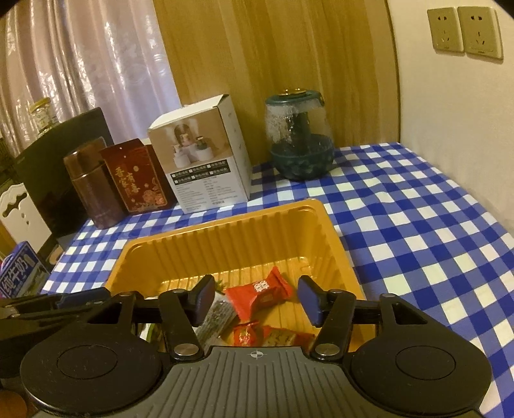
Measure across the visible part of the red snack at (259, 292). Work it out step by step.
Real size ≈ 6.4 cm
Endpoints: (234, 307), (283, 278)
Size in pixels = √((283 − 234)² + (307 − 278)²) = 57 px
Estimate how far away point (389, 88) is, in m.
0.450
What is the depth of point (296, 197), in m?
0.418
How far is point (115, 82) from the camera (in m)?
1.072
